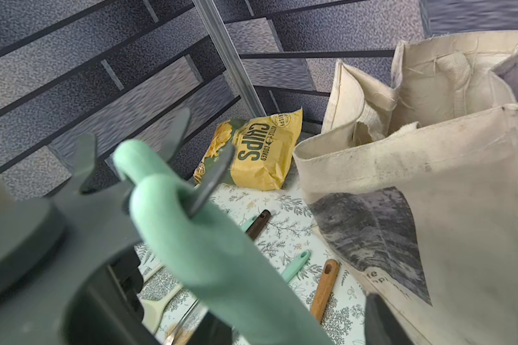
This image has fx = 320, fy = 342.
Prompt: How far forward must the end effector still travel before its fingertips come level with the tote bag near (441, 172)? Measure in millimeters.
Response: 132

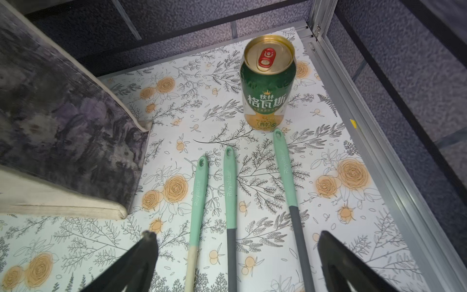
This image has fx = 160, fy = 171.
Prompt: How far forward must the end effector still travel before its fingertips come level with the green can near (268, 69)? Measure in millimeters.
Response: 127

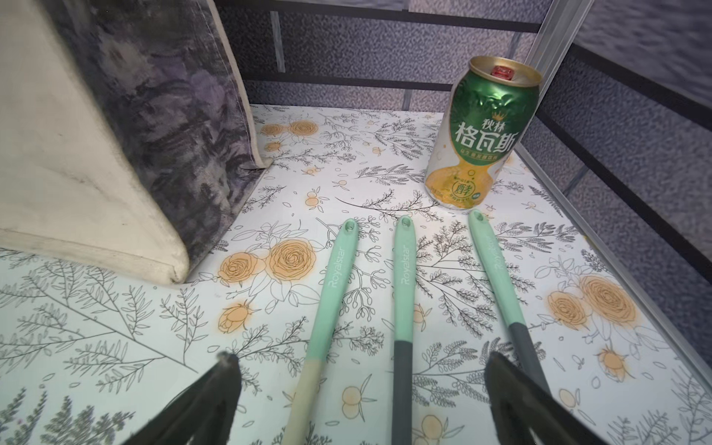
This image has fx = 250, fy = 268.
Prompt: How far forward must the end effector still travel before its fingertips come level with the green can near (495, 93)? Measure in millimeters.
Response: 137

